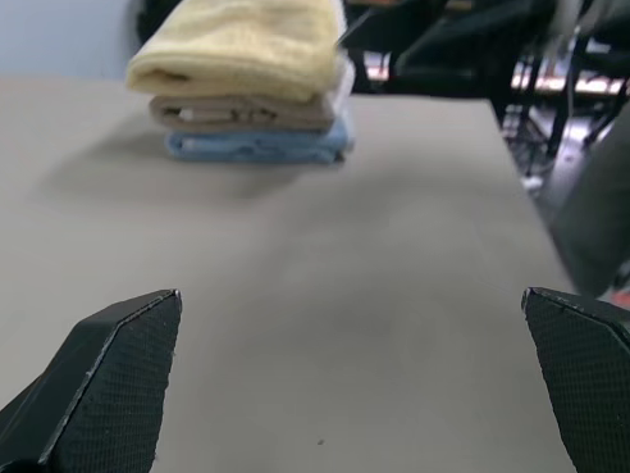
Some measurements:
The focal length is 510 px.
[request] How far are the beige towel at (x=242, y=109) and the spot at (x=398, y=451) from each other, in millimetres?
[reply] Roughly 325 millimetres.
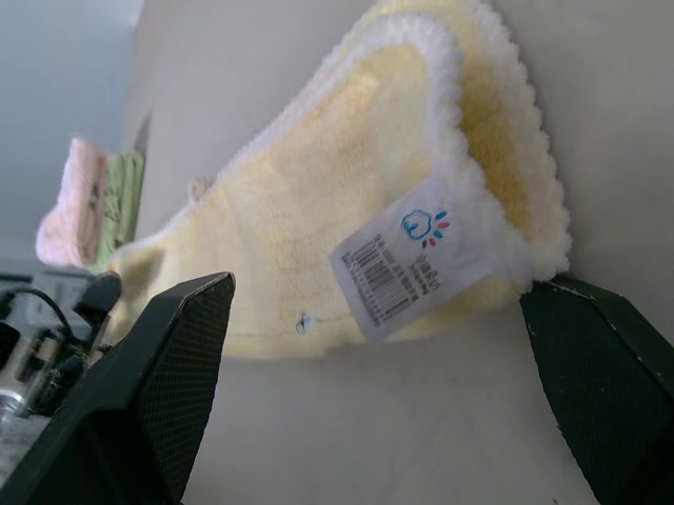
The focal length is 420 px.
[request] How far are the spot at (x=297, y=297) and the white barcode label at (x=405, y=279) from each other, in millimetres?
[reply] Roughly 52 millimetres.
